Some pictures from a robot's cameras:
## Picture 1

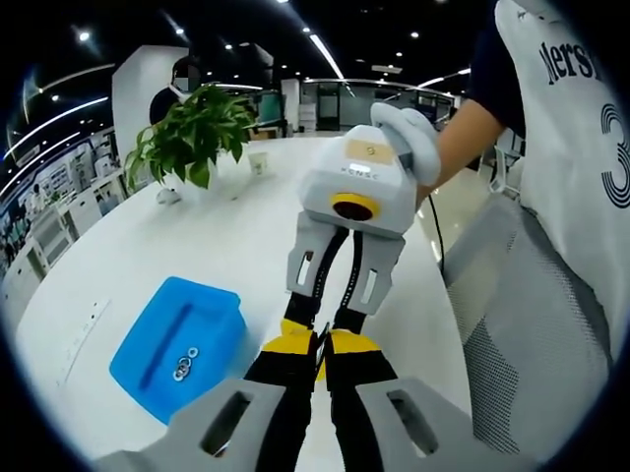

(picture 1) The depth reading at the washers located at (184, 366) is 6.6 in.
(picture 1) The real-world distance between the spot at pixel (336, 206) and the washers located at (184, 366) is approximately 9.4 in.
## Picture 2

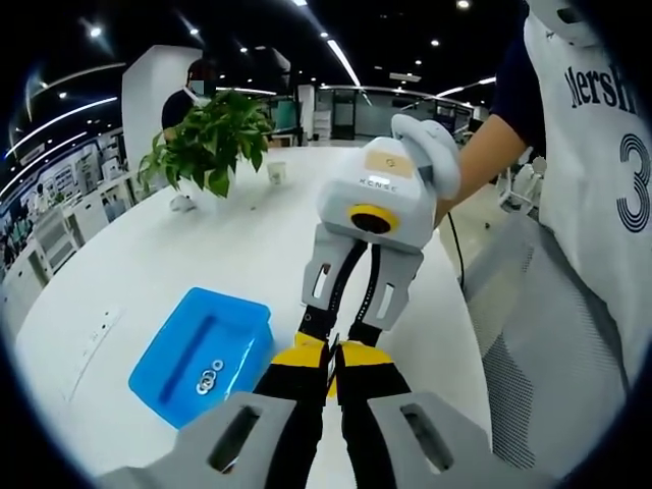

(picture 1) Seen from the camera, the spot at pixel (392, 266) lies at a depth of 5.7 in.
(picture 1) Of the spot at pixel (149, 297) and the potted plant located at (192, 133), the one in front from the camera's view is the spot at pixel (149, 297).
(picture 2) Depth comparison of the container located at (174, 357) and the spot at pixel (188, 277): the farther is the spot at pixel (188, 277).
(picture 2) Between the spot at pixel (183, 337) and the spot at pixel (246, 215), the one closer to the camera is the spot at pixel (183, 337).
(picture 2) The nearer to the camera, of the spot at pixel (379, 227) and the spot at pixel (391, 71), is the spot at pixel (379, 227).
